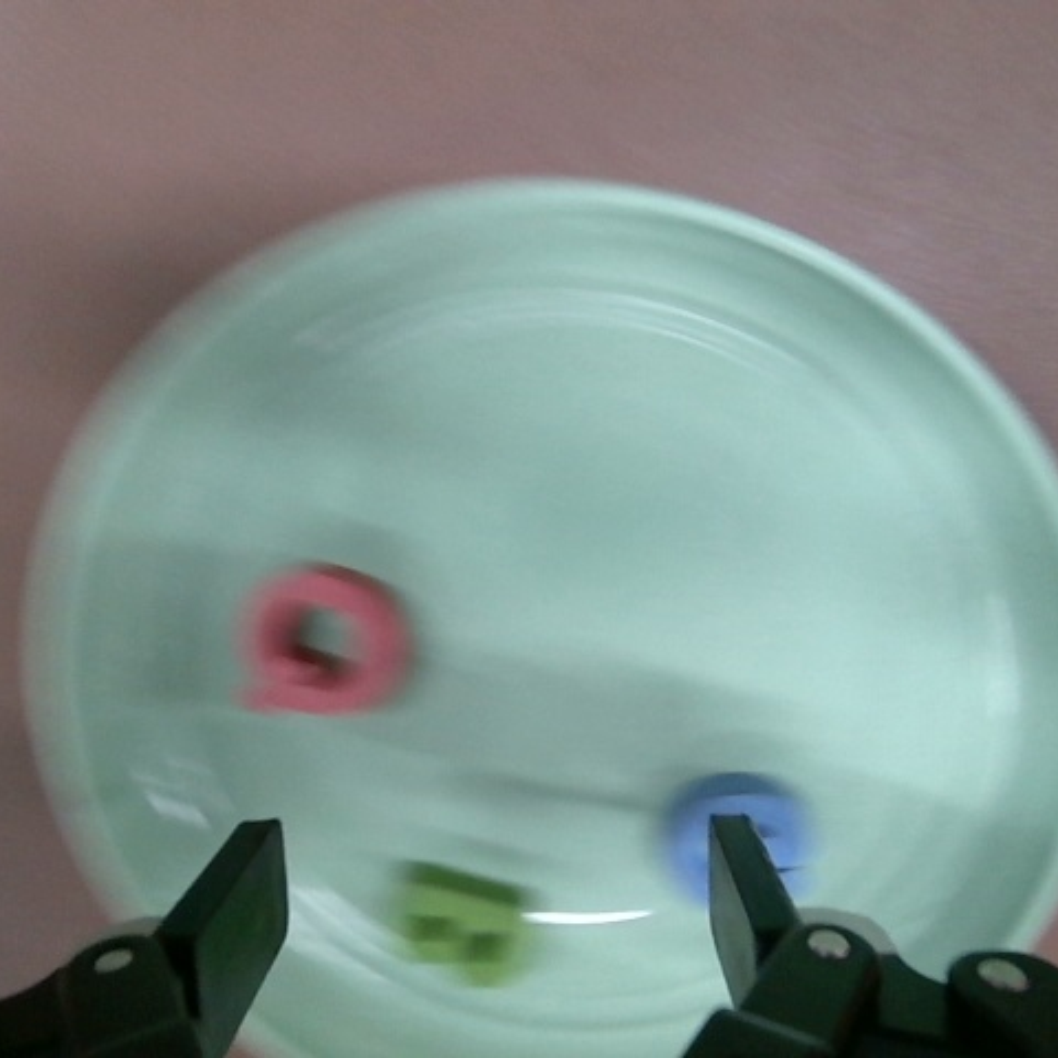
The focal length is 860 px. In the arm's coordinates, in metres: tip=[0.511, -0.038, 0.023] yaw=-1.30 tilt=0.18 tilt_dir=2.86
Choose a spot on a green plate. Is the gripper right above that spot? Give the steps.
Green plate: pixel (702, 512)
Going straight down, the gripper lands at: (511, 776)
Gap right in the image ≈ 0.038 m
Gap up in the image ≈ 0.060 m
Image right, in the arm's axes = (cos(yaw), sin(yaw)) = (cos(-1.30), sin(-1.30)) = (0.267, -0.964)
Image up, in the arm's axes = (-sin(yaw), cos(yaw)) = (0.964, 0.267)
Move = gap right · image right + gap up · image up = 0.038 · (0.267, -0.964) + 0.060 · (0.964, 0.267) = (0.068, -0.021) m
New position = tip + move = (0.511, -0.038) + (0.068, -0.021) = (0.579, -0.059) m
Length of the move = √(0.068² + (-0.021)²) = 0.071 m
Lined up (within 0.02 m)? 0.071 ≥ 0.02, so no
